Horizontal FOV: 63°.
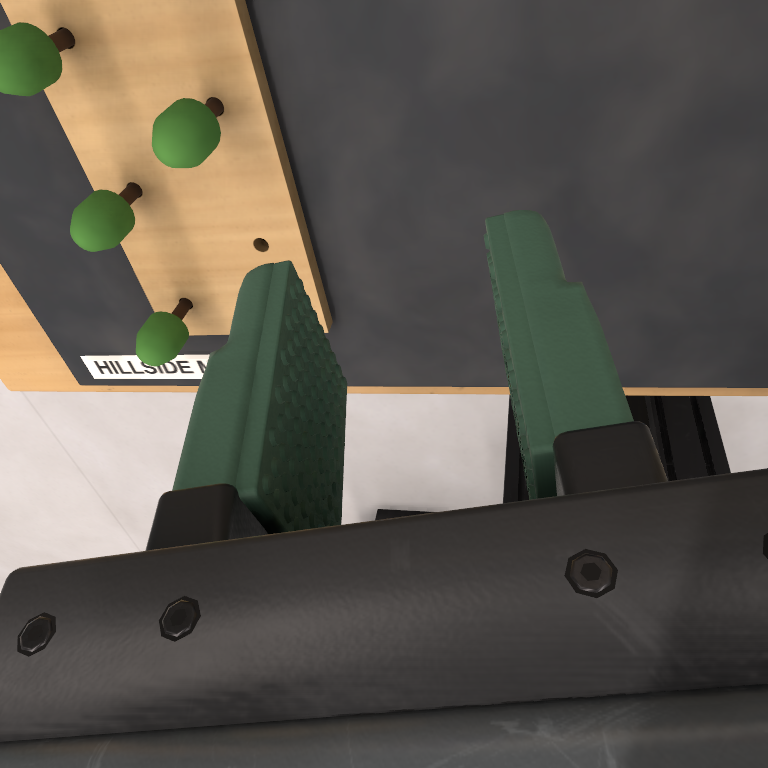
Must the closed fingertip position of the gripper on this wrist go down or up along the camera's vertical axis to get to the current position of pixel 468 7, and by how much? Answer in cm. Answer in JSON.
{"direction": "up", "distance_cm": 11.1}

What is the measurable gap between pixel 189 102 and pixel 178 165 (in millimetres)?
23

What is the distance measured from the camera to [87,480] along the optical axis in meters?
2.115

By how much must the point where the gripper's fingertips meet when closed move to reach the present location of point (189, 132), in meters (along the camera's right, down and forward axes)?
(-0.070, -0.069, 0.080)

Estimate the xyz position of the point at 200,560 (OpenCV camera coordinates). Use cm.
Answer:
(-2.1, 2.0, 7.2)

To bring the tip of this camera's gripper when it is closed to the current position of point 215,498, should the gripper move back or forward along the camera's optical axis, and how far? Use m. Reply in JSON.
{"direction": "back", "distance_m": 0.046}

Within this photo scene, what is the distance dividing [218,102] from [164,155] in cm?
4.2

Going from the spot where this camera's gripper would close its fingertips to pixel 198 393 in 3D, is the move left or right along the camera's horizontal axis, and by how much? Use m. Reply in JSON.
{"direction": "left", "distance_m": 0.035}

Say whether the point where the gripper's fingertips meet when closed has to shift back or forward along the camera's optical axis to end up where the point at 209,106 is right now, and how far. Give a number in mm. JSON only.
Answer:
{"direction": "forward", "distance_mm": 103}

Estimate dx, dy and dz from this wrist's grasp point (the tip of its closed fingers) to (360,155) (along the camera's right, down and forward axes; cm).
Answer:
(-1.4, -7.7, 12.2)

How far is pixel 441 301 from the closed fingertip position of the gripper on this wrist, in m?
0.166

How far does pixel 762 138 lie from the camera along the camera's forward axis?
221mm

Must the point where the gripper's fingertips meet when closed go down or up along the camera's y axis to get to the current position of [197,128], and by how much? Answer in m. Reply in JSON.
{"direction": "up", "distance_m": 0.071}

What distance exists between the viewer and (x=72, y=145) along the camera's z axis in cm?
26.3

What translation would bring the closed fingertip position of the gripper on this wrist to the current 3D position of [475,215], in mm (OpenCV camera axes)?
(33, -55, 130)

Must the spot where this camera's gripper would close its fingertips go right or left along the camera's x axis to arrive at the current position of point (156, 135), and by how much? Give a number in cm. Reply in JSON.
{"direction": "left", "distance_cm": 8.0}

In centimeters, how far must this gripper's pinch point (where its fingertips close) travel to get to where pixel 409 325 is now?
17.7

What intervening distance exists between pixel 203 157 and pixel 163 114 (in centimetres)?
1.8

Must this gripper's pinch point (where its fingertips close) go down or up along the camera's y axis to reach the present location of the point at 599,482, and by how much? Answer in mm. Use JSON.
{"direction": "down", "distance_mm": 26}

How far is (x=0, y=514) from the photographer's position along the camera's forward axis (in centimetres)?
239.8
